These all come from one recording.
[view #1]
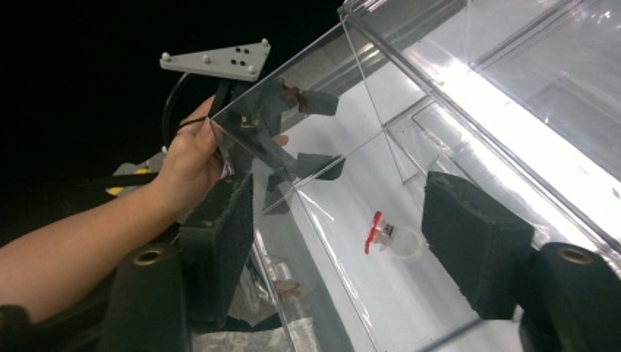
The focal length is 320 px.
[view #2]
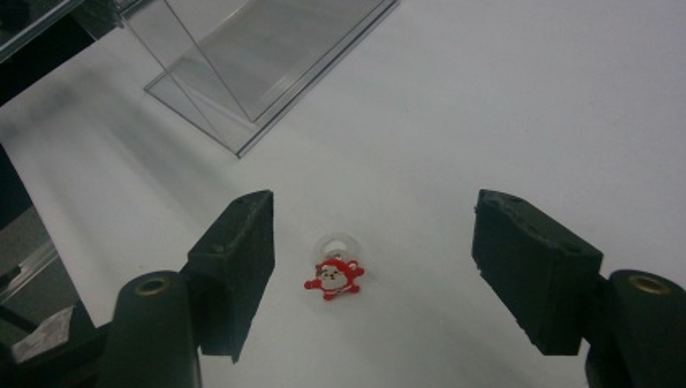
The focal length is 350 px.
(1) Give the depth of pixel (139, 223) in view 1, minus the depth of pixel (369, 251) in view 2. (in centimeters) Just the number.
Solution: 13.7
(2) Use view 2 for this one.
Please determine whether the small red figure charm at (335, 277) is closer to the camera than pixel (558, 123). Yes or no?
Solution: Yes
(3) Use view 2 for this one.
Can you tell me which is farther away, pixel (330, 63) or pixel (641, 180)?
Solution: pixel (330, 63)
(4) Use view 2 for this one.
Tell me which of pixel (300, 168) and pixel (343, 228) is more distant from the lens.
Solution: pixel (300, 168)
